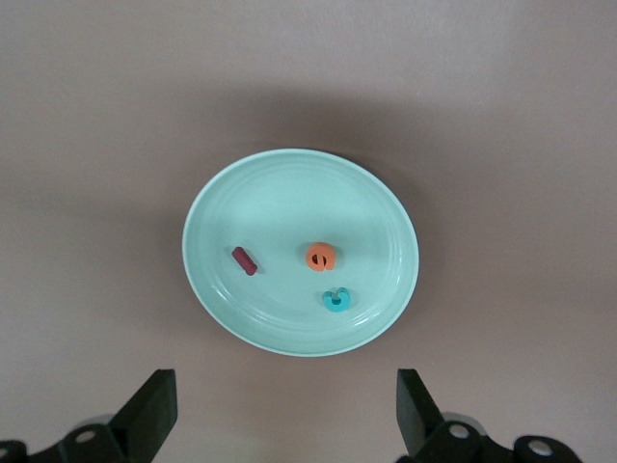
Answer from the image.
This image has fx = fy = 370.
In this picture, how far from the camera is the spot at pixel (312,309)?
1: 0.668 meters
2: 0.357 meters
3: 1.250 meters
2

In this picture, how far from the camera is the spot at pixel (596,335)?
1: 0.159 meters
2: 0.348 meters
2

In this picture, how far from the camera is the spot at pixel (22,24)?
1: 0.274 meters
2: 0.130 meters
1

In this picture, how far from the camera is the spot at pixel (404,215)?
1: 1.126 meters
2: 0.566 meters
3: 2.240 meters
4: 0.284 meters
4

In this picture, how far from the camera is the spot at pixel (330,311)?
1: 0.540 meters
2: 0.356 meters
2

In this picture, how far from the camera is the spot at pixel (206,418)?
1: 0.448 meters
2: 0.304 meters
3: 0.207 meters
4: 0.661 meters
1

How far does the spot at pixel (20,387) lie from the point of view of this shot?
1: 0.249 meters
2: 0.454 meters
2

